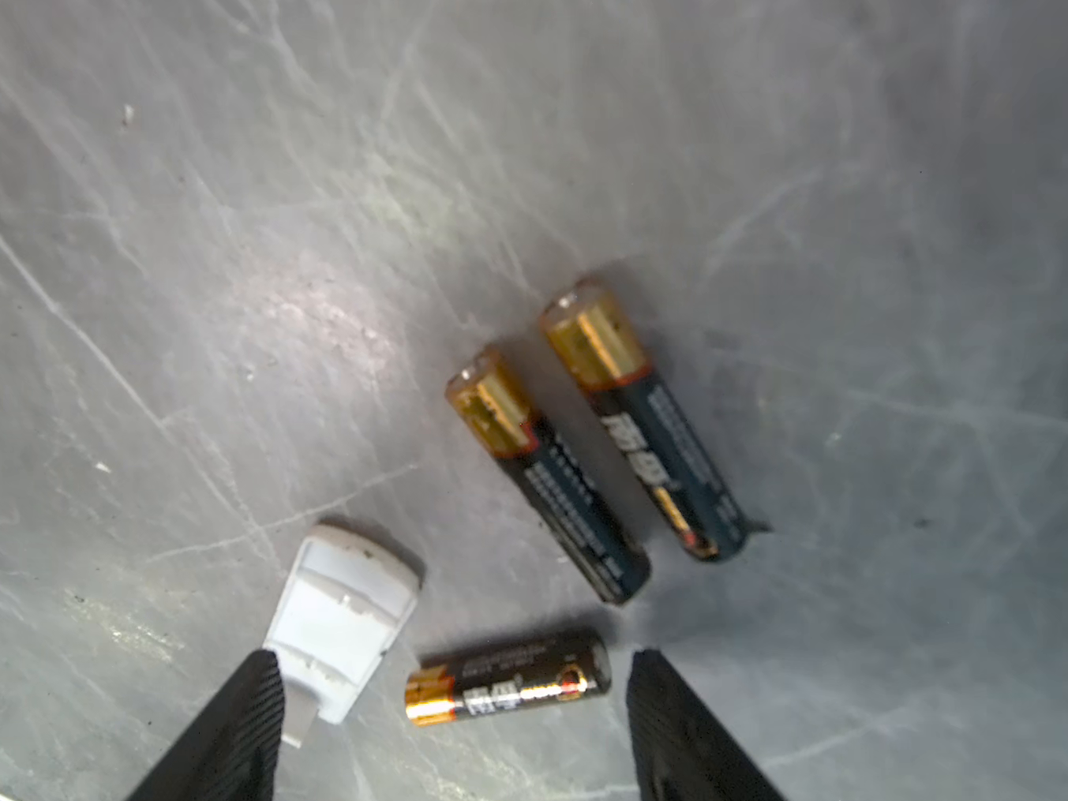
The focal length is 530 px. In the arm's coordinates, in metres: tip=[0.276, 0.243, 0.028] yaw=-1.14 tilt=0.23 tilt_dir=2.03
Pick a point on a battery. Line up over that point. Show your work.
Battery: pixel (484, 391)
Going straight down, the gripper lands at: (475, 607)
Error right in the picture ≈ 0.002 m
Error up in the picture ≈ 0.052 m
Picture right, in the arm's axes = (cos(yaw), sin(yaw)) = (cos(-1.14), sin(-1.14)) = (0.418, -0.909)
Picture up, in the arm's axes = (-sin(yaw), cos(yaw)) = (0.909, 0.418)
Move = error right × picture right + error up × picture up = 0.002 × (0.418, -0.909) + 0.052 × (0.909, 0.418) = (0.048, 0.020) m
Goal = tip + move = (0.276, 0.243) + (0.048, 0.020) = (0.324, 0.263) m
Length of the move = √(0.048² + 0.020²) = 0.052 m
Lined up already (within 0.02 m)? 0.052 ≥ 0.02, so no
